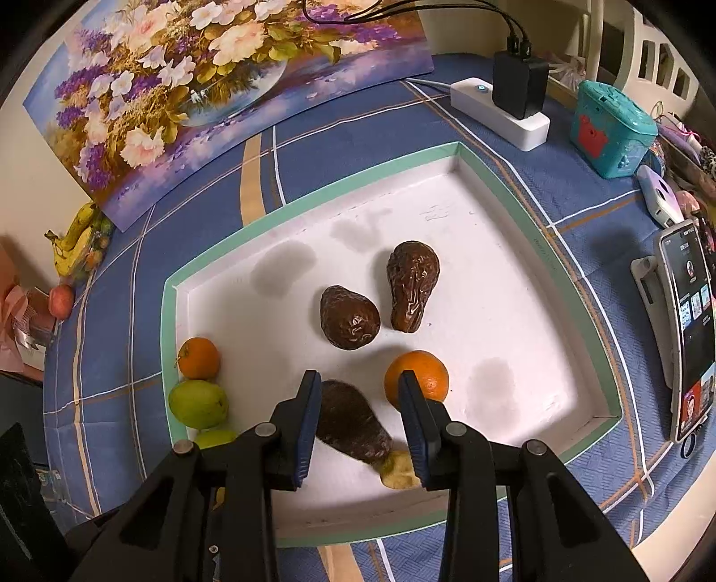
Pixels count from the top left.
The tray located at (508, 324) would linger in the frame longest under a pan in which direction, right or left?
right

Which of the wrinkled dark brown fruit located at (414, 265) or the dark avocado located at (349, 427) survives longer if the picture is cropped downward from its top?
the dark avocado

